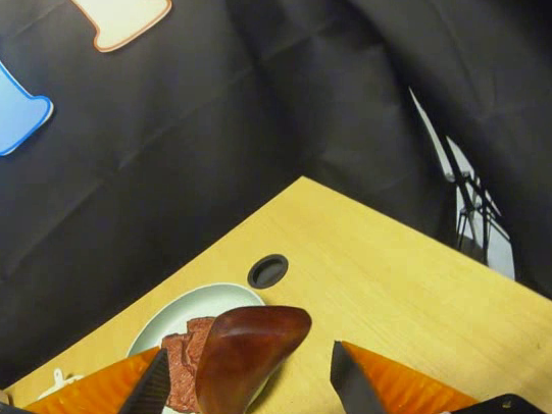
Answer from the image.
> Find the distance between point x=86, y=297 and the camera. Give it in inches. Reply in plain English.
Measured from the camera, point x=86, y=297 is 22.0 inches away.
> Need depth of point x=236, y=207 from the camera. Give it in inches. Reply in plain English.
The camera sees point x=236, y=207 at a depth of 25.0 inches.
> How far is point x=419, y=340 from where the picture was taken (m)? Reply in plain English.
The distance from the camera to point x=419, y=340 is 0.232 meters.
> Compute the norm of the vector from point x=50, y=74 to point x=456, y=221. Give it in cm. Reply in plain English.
Point x=50, y=74 and point x=456, y=221 sit about 101.9 centimeters from each other.
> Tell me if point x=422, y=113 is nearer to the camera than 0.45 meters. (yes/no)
no
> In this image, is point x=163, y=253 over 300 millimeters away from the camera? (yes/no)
yes
